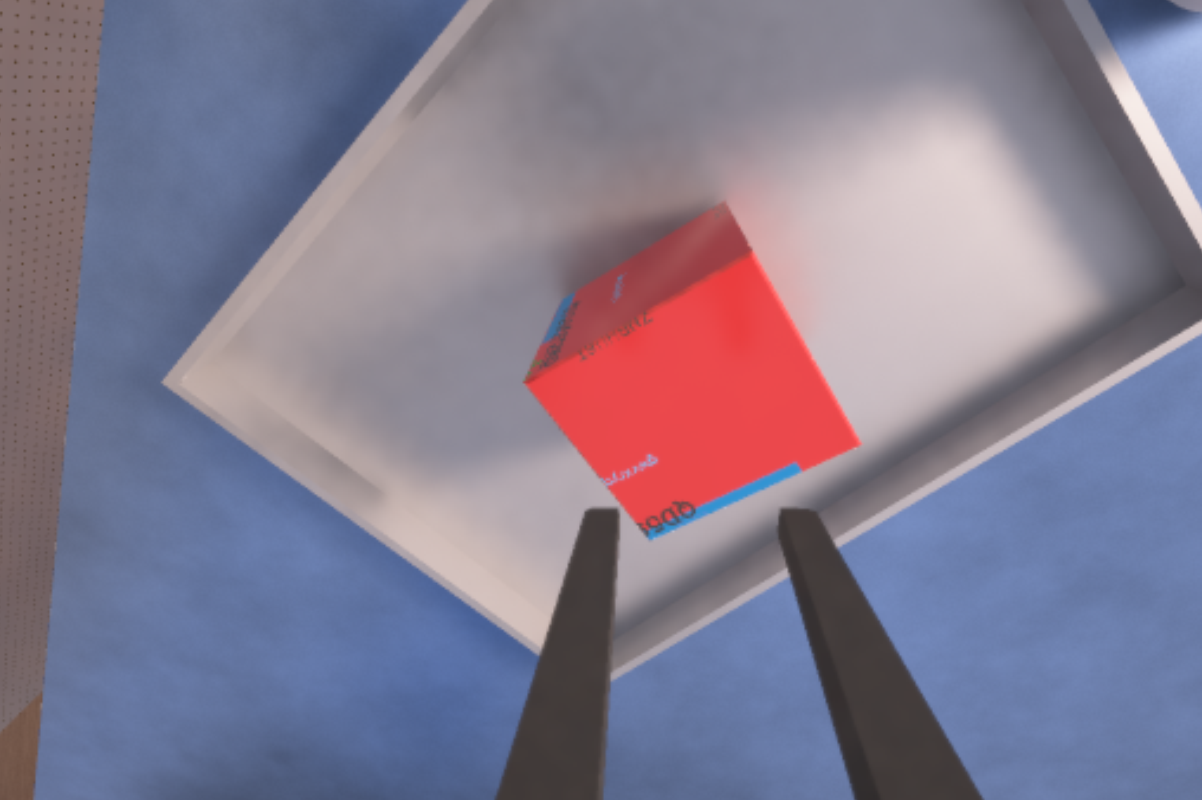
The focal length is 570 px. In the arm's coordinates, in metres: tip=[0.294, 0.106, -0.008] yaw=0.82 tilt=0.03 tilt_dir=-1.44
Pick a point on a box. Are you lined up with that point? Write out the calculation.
Box: at (687, 379)
Going straight down, the gripper lands at: (689, 409)
Gap right in the image: about -0.001 m
Gap up in the image: about 0.009 m
Image right, in the arm's axes = (cos(yaw), sin(yaw)) = (cos(0.82), sin(0.82)) = (0.682, 0.731)
Image up, in the arm's axes = (-sin(yaw), cos(yaw)) = (-0.731, 0.682)
Move = gap right * image right + gap up * image up = -0.001 * (0.682, 0.731) + 0.009 * (-0.731, 0.682) = (-0.007, 0.005) m
Goal = tip + move = (0.294, 0.106) + (-0.007, 0.005) = (0.287, 0.111) m
Length of the move = sqrt((-0.007)^2 + 0.005^2) = 0.009 m
Lined up (within 0.02 m)? 0.009 < 0.02, so yes
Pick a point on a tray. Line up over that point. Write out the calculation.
Tray: at (774, 81)
Going straight down, the gripper lands at: (689, 409)
Gap right in the image: about 0.026 m
Gap up in the image: about 0.076 m
Image right, in the arm's axes = (cos(yaw), sin(yaw)) = (cos(0.82), sin(0.82)) = (0.682, 0.731)
Image up, in the arm's axes = (-sin(yaw), cos(yaw)) = (-0.731, 0.682)
Move = gap right * image right + gap up * image up = 0.026 * (0.682, 0.731) + 0.076 * (-0.731, 0.682) = (-0.038, 0.071) m
Goal = tip + move = (0.294, 0.106) + (-0.038, 0.071) = (0.256, 0.177) m
Length of the move = sqrt((-0.038)^2 + 0.071^2) = 0.081 m
Lined up before moving (within 0.02 m)? 0.081 >= 0.02, so no
